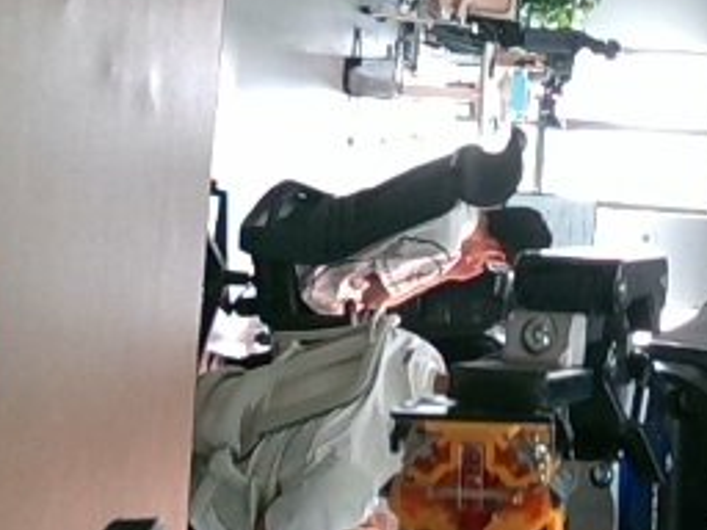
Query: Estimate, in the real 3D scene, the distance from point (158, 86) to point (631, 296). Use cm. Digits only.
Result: 95.7
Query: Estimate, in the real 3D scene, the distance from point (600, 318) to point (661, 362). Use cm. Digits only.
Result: 2.7
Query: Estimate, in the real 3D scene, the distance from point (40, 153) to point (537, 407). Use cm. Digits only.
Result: 75.6
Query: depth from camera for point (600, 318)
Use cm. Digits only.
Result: 31.1
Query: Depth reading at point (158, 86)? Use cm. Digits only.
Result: 120.7
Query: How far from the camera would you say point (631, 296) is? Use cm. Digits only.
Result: 32.1
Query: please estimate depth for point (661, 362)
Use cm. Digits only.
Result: 32.0
